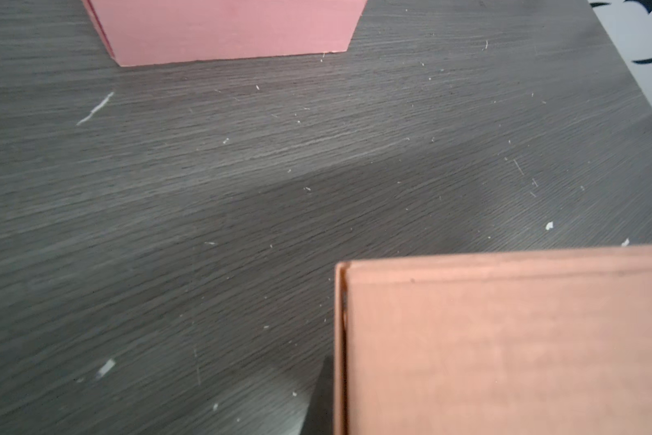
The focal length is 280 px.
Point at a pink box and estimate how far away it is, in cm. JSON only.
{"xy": [157, 21], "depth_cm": 13.7}
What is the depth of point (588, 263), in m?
0.066
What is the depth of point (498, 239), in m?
0.221
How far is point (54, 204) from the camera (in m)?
0.123
